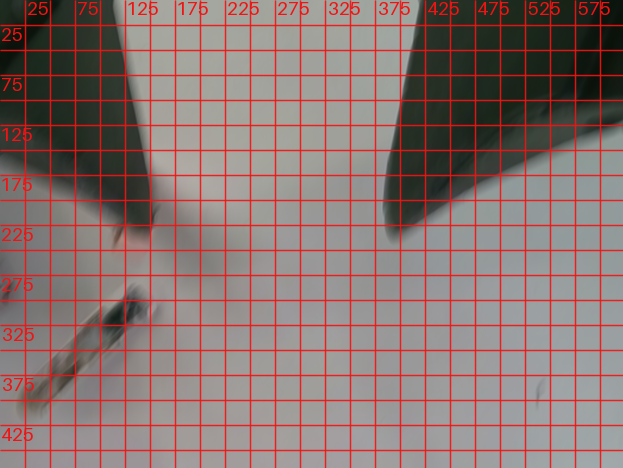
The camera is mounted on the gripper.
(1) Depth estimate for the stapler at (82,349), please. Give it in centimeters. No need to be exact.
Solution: Approximately 34 cm.
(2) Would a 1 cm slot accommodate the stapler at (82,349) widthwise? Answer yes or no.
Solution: no
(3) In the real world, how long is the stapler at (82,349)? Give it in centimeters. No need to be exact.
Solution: Estimated 11 cm.
